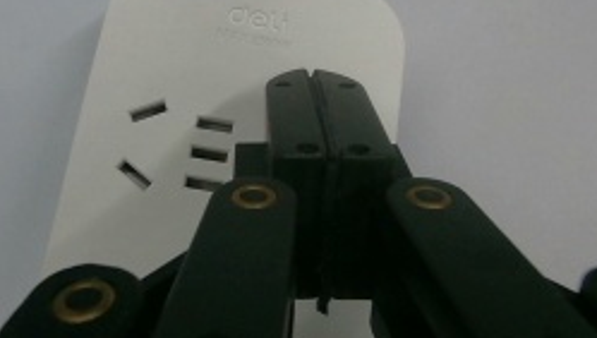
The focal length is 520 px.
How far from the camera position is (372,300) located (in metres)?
0.087

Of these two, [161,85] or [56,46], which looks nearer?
[161,85]

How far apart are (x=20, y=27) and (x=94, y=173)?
0.064 m

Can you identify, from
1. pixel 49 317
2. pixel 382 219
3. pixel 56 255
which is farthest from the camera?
pixel 56 255

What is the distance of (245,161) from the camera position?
0.300ft

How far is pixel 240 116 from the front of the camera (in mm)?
110

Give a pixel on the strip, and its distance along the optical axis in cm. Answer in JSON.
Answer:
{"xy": [245, 44], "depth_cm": 11.4}

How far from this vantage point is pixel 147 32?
0.110 meters

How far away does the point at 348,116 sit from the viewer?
90mm

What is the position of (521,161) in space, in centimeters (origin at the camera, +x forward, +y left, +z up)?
(14.8, -6.2, 0.2)

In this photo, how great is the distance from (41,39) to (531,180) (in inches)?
5.55

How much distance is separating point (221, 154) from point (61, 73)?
6.1 centimetres

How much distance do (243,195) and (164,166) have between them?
0.035 meters

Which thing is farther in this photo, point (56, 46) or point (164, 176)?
point (56, 46)

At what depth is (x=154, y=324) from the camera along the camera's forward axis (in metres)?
0.065

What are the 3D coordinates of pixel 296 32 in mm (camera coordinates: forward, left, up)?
(116, 1, 31)

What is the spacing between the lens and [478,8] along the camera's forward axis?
0.509 feet

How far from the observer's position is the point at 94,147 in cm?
10.5
